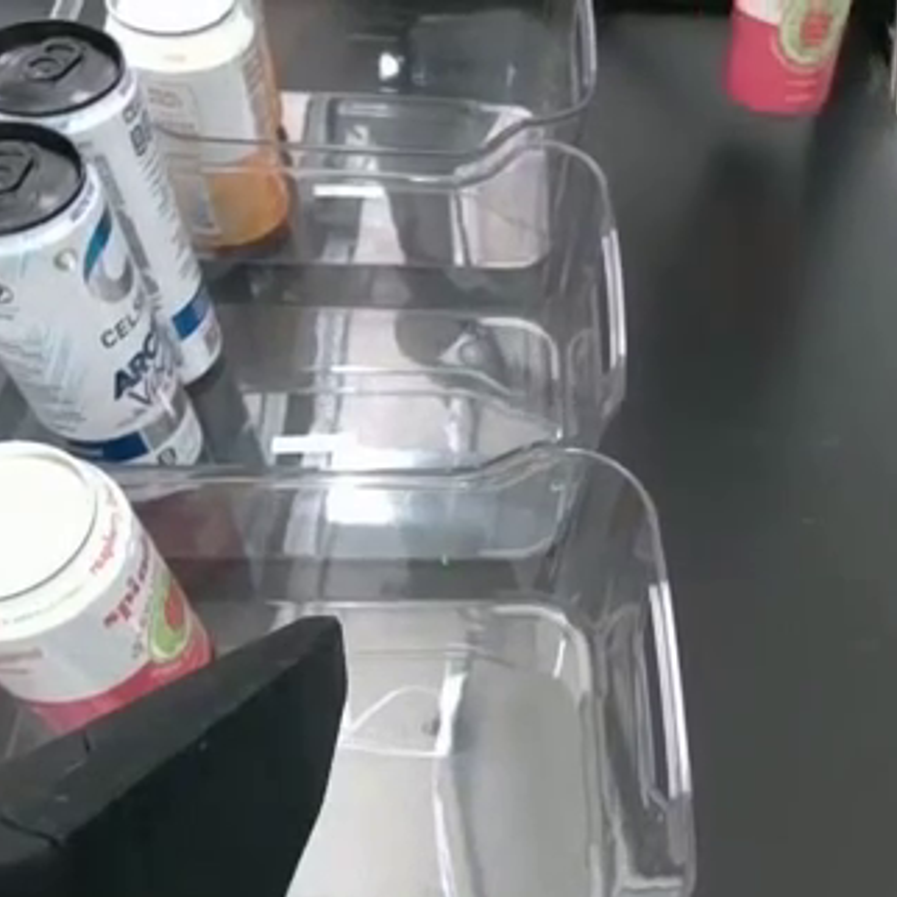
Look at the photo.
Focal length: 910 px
Prompt: How far is it from the fingertips to the can at column 40, row 586?
Response: approx. 215 millimeters

